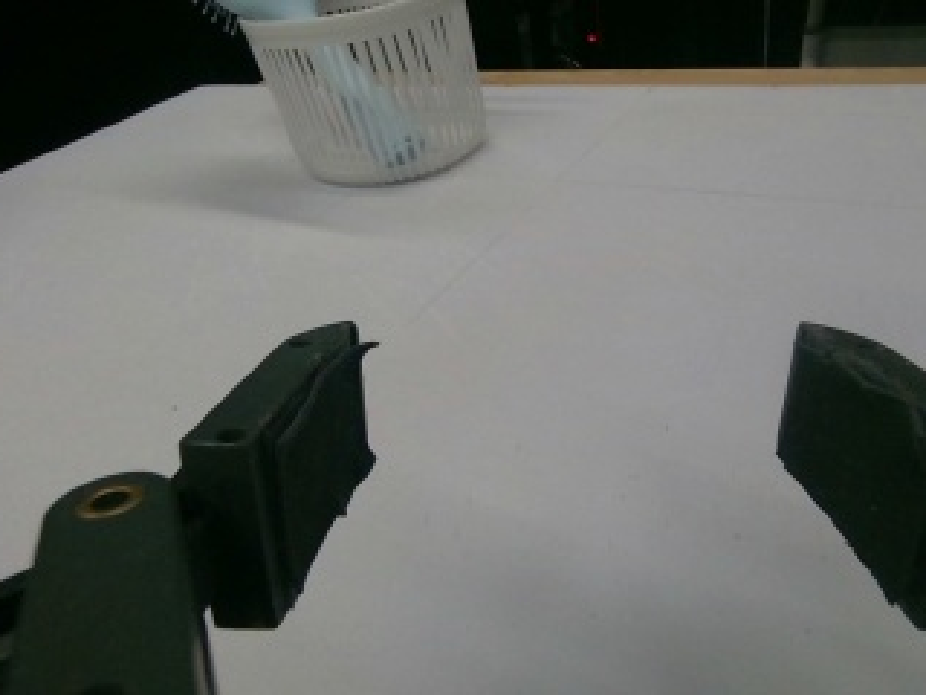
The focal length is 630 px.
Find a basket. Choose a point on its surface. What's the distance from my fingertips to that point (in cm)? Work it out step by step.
Where the fingertips would meet: pixel (572, 384), depth ≈ 11.2 cm
Basket: pixel (368, 68), depth ≈ 32.3 cm
Forward = object depth - fingertip depth = 32.3 - 11.2 = 21.1 cm
Right of the fingertips ≈ -8.8 cm
Down from the fingertips ≈ -15.0 cm
Straight-line distance = √(forward² + right² + down²) = √(21.1² + (-8.8)² + (-15.0)²) = 27.3 cm
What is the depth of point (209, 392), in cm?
24.1
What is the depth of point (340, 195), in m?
0.37
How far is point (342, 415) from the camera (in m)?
0.09
